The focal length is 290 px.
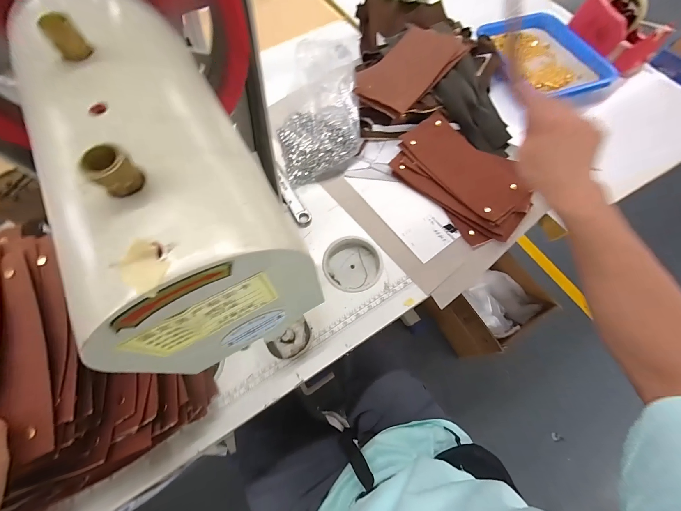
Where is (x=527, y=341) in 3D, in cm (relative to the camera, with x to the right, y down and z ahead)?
(67.1, 30.7, 102.8)

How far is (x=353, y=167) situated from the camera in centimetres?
58.8

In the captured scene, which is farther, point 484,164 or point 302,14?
point 302,14

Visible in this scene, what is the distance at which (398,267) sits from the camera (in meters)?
0.518

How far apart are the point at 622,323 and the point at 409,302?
0.258 meters

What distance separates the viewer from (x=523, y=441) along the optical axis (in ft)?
3.501

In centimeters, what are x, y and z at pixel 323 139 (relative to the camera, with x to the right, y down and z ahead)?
(-3.4, -22.3, 55.2)

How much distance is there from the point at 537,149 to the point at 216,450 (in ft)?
2.018

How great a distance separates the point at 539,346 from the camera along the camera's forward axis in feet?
3.266

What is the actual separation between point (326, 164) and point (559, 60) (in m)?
0.635

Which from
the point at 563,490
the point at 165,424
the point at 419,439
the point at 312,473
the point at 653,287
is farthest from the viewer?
the point at 563,490

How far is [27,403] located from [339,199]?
502 millimetres

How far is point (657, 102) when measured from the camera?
0.640 m

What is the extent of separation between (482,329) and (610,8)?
0.819 meters

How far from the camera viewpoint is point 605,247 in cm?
31.6

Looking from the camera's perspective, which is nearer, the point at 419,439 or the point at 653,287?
the point at 653,287

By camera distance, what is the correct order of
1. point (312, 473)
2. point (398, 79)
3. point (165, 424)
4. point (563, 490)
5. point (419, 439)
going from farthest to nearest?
point (563, 490)
point (398, 79)
point (312, 473)
point (419, 439)
point (165, 424)

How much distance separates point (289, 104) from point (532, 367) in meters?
1.153

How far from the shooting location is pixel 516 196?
525mm

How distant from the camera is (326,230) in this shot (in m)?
0.545

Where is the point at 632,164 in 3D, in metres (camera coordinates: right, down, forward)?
(0.731, -0.227, 0.718)

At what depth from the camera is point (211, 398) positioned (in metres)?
0.429

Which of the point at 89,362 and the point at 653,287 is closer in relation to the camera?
the point at 89,362
